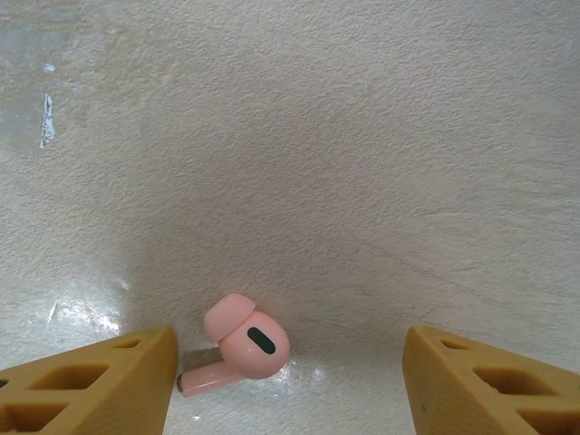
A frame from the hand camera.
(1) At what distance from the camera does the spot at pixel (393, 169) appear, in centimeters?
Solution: 8.9
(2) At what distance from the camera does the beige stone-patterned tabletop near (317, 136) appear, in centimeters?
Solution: 8.7
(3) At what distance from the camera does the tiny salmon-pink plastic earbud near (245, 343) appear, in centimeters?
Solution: 8.4
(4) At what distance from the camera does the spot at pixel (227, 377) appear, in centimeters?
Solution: 9.3
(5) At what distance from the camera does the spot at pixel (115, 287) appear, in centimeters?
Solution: 9.3
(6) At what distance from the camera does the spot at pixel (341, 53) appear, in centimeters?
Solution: 8.3
